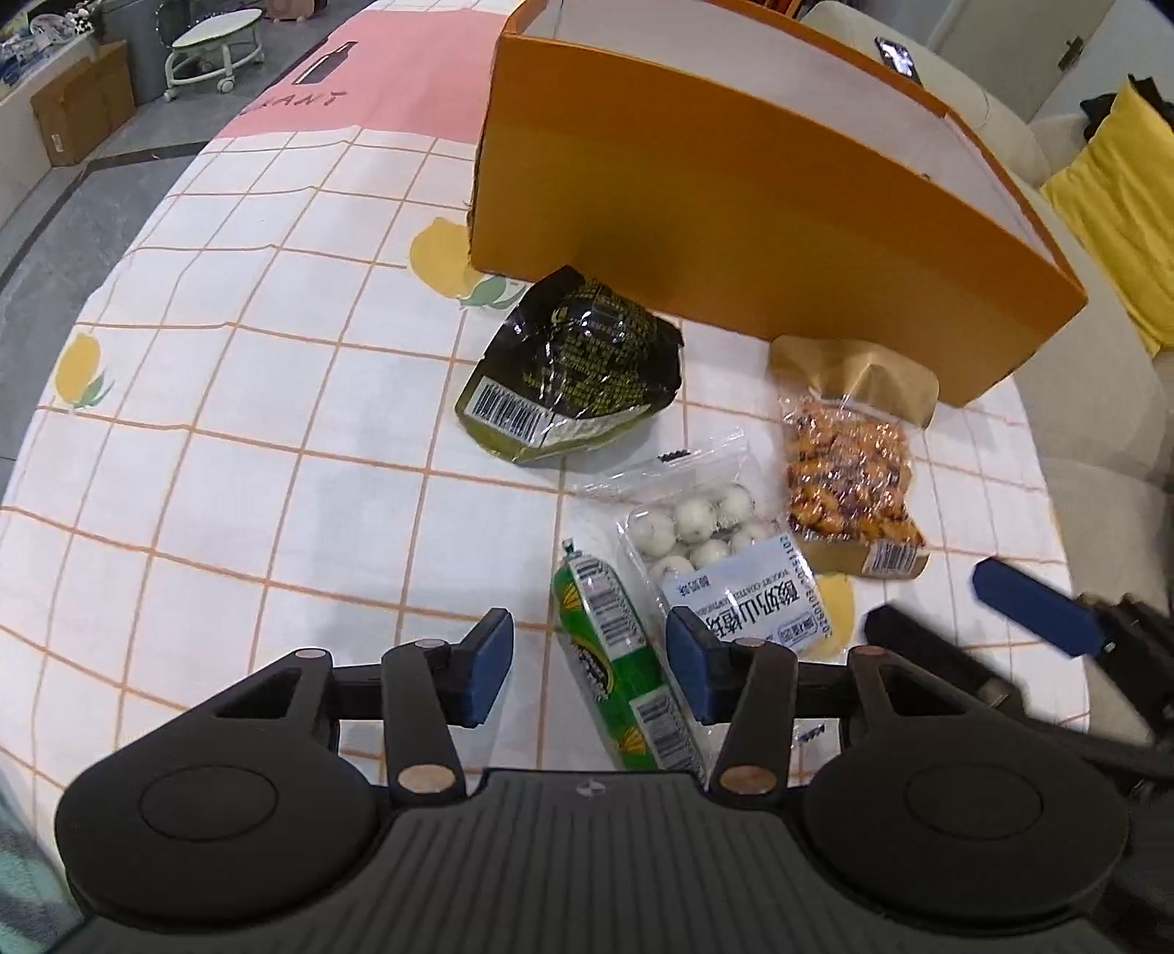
The true width of the crumpled dark green foil packet at pixel x=573, y=368 is 2.3 in.
For the green plastic-wrapped roll at pixel x=624, y=676 versus the tall orange cardboard box at pixel x=734, y=221, the deeper object is the tall orange cardboard box.
The crumpled dark green foil packet at pixel x=573, y=368 lies at roughly 7.3 in from the camera.
